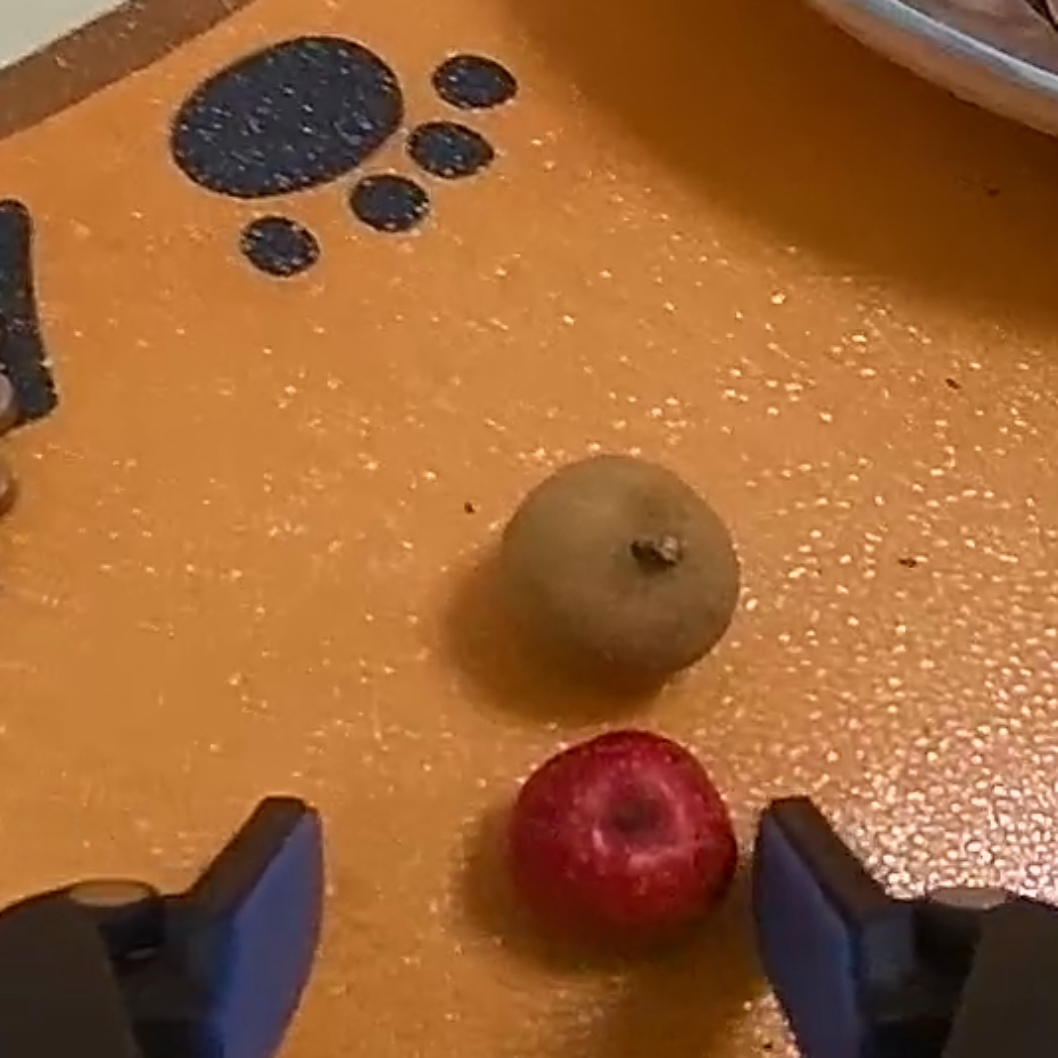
Toward the small red fruit located at (x=620, y=836), does the brown fruit located at (x=620, y=566) need to move up or down in the image?
Answer:
down
Does the brown fruit located at (x=620, y=566) span less than 5 centimetres in width?
Answer:
Yep
